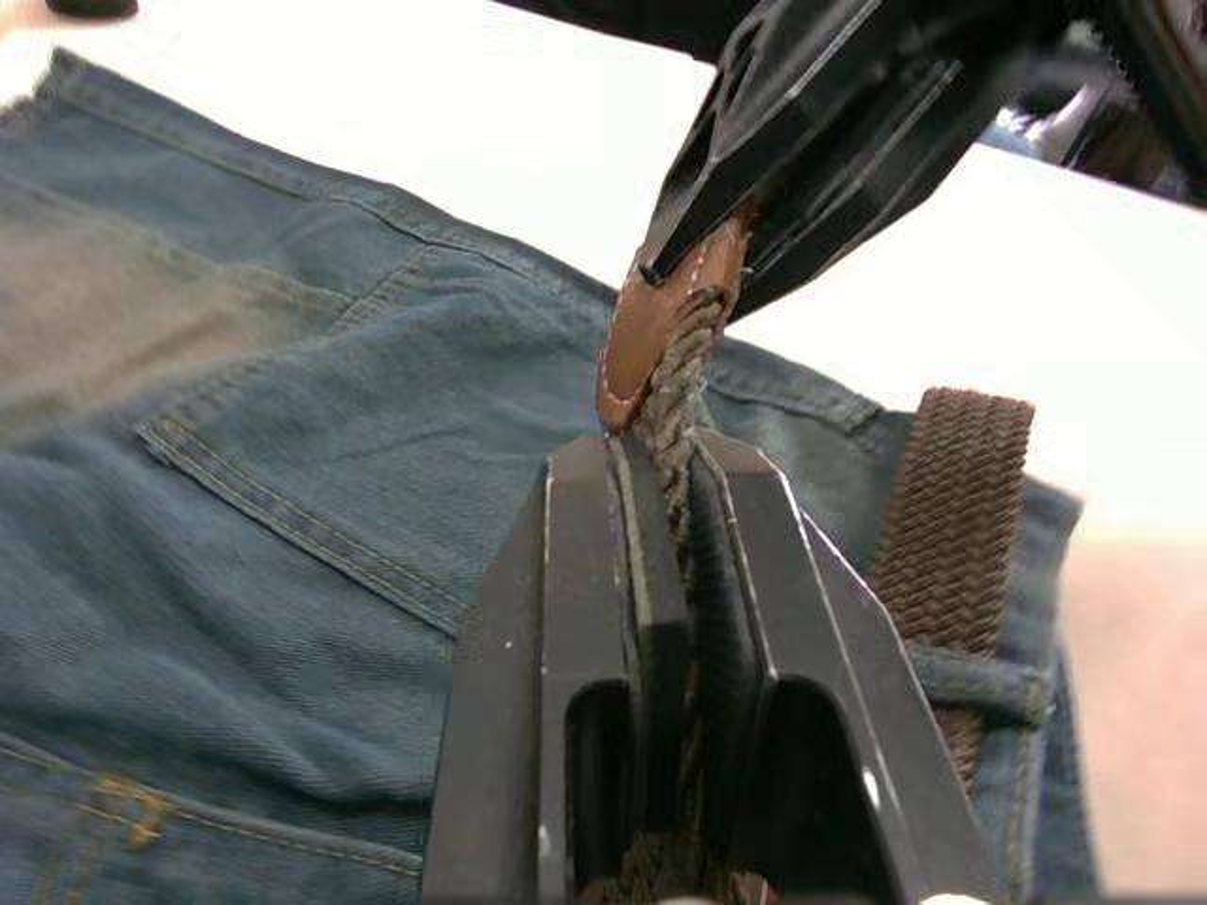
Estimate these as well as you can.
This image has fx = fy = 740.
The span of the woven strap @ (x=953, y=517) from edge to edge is 3.6 cm.
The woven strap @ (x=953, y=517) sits 22.1 cm from the camera.
